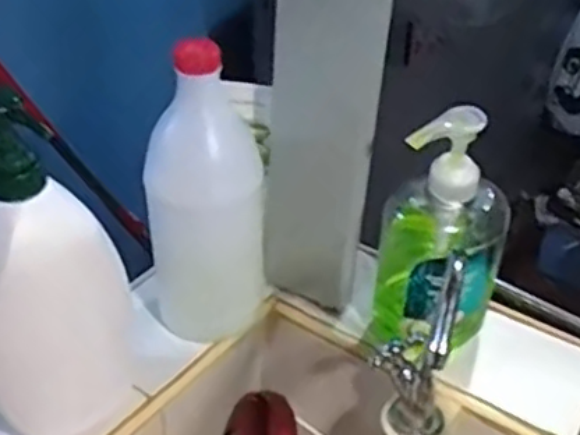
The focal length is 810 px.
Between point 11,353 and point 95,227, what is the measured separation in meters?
0.103

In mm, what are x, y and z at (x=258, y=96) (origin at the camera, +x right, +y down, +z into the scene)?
(-24, -94, 634)

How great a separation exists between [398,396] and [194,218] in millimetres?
208

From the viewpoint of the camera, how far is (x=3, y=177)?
1.583 ft

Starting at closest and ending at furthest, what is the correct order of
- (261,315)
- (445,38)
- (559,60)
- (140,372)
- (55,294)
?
1. (55,294)
2. (140,372)
3. (261,315)
4. (445,38)
5. (559,60)

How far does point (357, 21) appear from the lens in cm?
55.5

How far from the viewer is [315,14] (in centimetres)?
56.2

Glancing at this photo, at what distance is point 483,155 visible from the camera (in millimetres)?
2203

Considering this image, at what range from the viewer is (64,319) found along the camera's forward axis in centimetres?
56.7

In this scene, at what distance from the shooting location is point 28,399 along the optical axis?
1.901 ft

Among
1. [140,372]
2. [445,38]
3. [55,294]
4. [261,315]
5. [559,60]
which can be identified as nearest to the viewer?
[55,294]

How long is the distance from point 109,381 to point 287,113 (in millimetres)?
240

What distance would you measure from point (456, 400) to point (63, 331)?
0.301 metres

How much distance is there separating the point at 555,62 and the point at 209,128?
70.22 inches

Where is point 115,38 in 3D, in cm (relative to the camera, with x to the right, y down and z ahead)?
(-41.9, -43.0, 196.9)

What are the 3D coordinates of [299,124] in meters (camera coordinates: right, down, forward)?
(0.007, -0.070, 0.610)

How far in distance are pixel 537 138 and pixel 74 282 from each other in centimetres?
190.5

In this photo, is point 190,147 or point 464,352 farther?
point 464,352

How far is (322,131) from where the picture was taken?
0.602 meters

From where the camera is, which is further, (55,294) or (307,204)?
(307,204)

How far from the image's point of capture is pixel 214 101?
0.561 m

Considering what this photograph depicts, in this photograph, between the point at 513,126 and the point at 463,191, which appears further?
the point at 513,126

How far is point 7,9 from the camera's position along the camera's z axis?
67.90 inches
